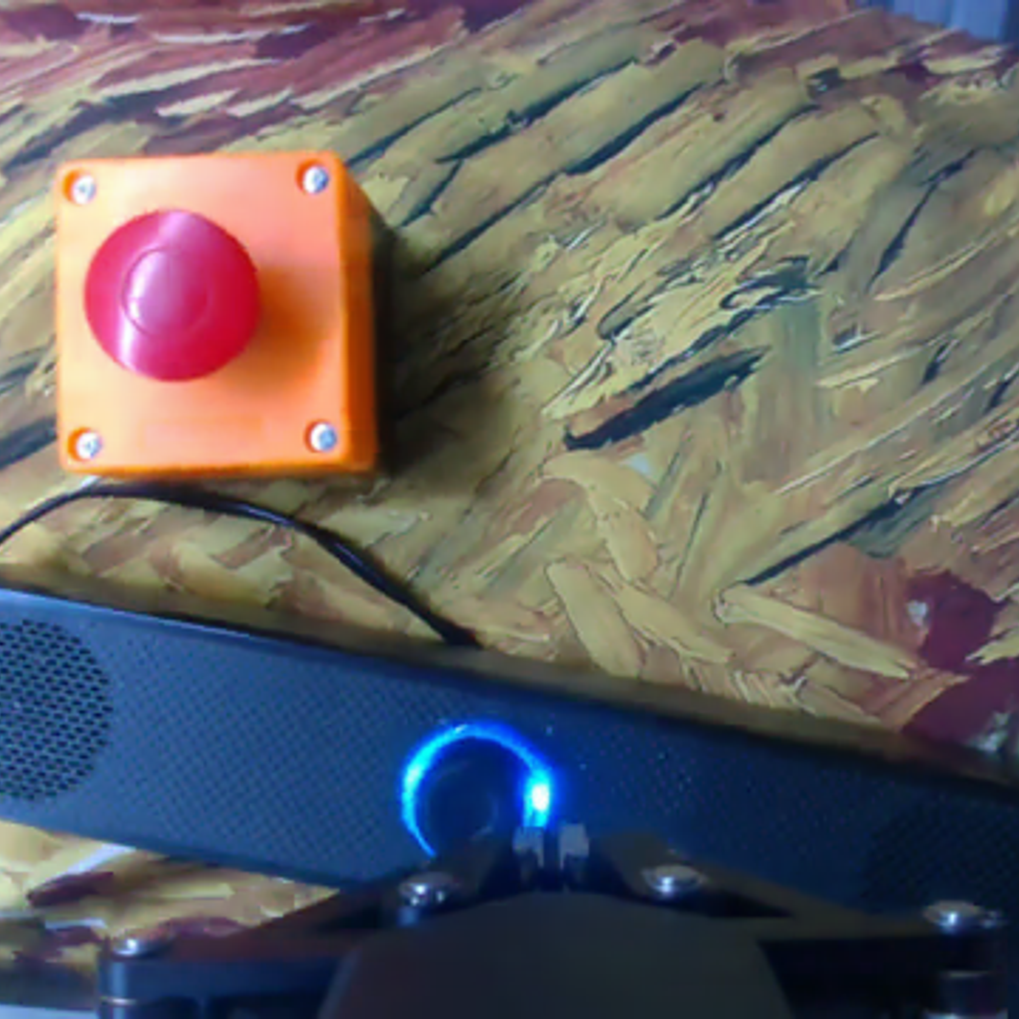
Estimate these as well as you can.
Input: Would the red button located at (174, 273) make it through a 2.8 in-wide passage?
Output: yes
